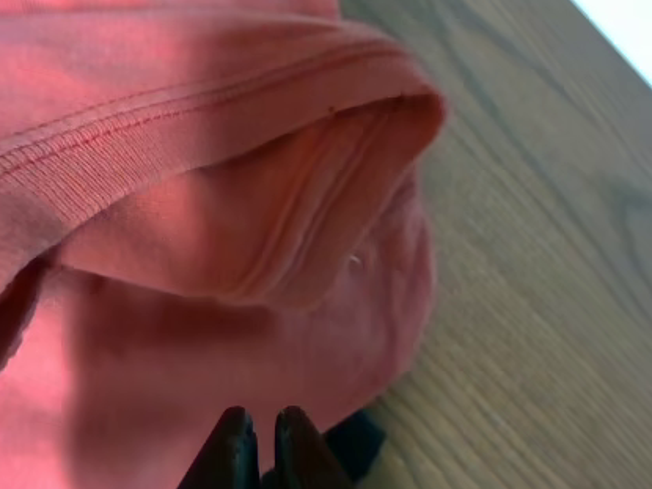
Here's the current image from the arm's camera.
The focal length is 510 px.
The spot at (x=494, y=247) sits 34.8 centimetres from the camera.
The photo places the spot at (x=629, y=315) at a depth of 38.1 centimetres.
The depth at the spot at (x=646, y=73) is 40.5 centimetres.
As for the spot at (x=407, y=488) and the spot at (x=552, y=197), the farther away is the spot at (x=552, y=197).
